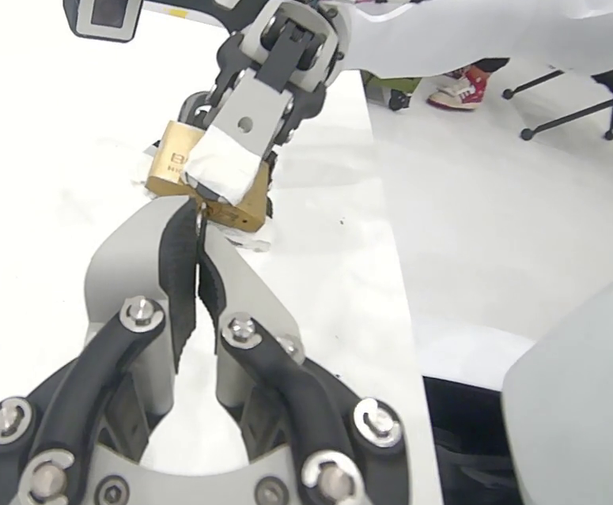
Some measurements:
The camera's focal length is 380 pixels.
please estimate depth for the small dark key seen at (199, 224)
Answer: 0.121 m
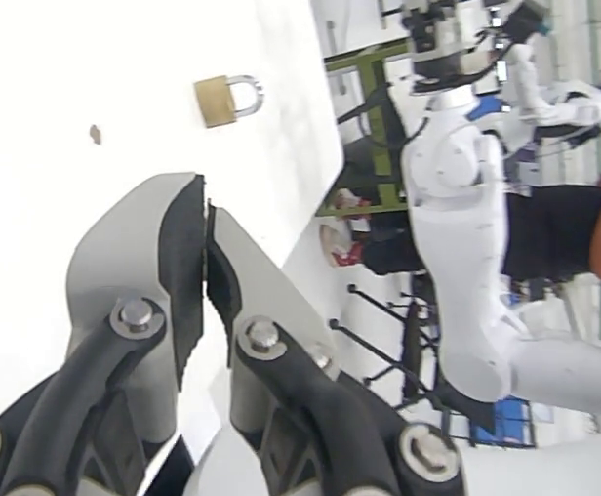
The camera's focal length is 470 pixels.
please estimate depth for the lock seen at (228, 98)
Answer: 0.414 m
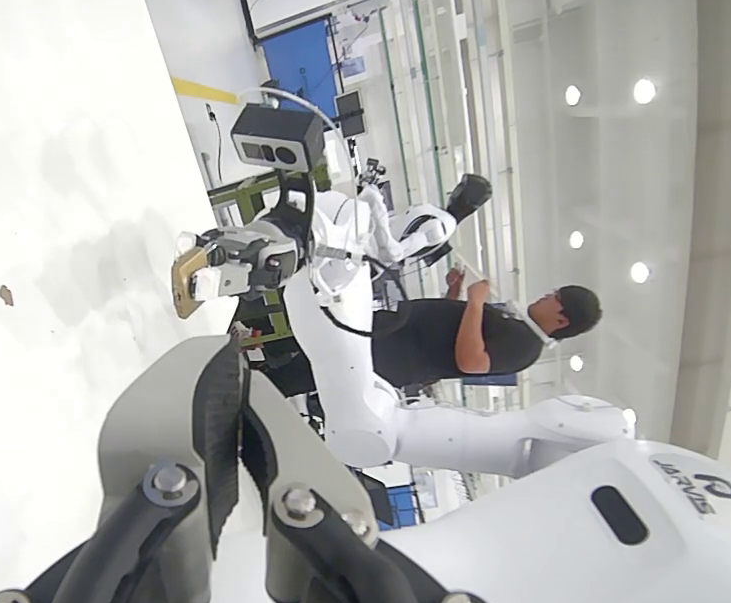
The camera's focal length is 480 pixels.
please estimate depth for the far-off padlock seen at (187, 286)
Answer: 0.329 m
